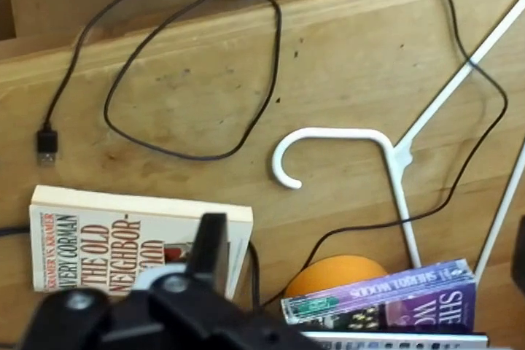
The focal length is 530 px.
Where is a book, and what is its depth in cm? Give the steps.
Location: (421, 297)
Edge pixels: (316, 327), (475, 292)
Apparent span = √((475 - 316)² + (327 - 292)²) = 163 px
Real span ≈ 14.3 cm
Depth = focal length × real span / apparent span = 530 × 14.3 / 163 = 46.5 cm
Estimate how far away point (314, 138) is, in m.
0.46
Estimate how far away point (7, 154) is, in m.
0.43
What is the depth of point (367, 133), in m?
0.46
